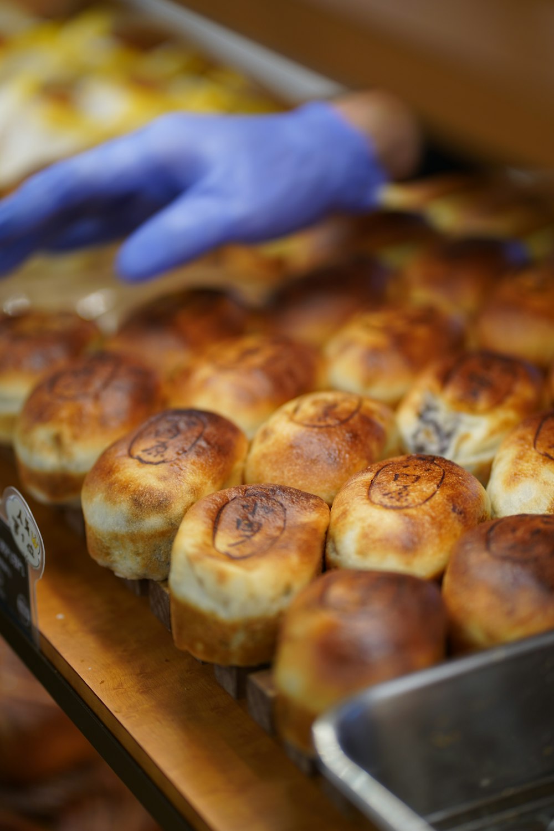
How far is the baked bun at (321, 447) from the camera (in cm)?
101.5
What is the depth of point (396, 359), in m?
1.136
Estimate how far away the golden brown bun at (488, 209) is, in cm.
153.2
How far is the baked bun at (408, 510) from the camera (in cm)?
93.6
